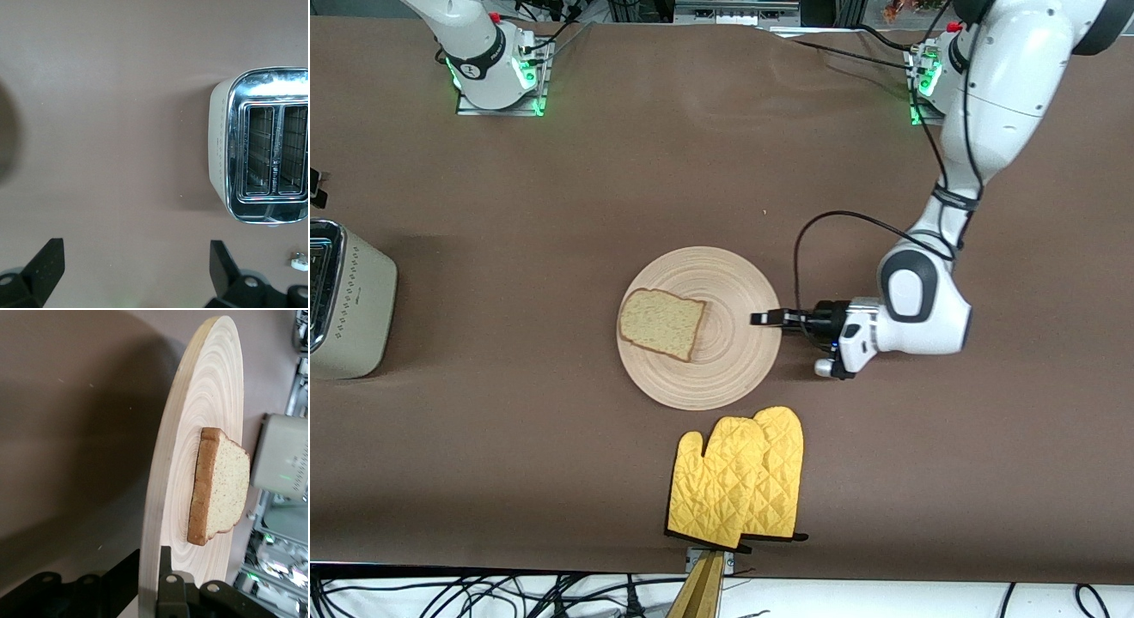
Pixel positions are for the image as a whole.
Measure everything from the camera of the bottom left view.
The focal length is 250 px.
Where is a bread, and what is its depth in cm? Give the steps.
Position in the image: (218, 487)
Opposite edges: (213, 537), (227, 437)
Span in pixels = sqrt((227 - 213)**2 + (537 - 437)**2) = 101 px
Actual span ~ 10.0 cm
Distance = focal length * actual span / span in pixels = 250 * 10.0 / 101 = 24.8 cm
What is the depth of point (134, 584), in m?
0.131
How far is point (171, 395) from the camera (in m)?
0.129
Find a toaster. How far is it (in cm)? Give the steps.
Position in the image: (286, 464)
Opposite edges: (277, 493), (296, 417)
Span in pixels = sqrt((296 - 277)**2 + (493 - 417)**2) = 78 px
Actual span ~ 23.8 cm
Distance = focal length * actual span / span in pixels = 250 * 23.8 / 78 = 76.3 cm
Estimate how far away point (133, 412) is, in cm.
21.4
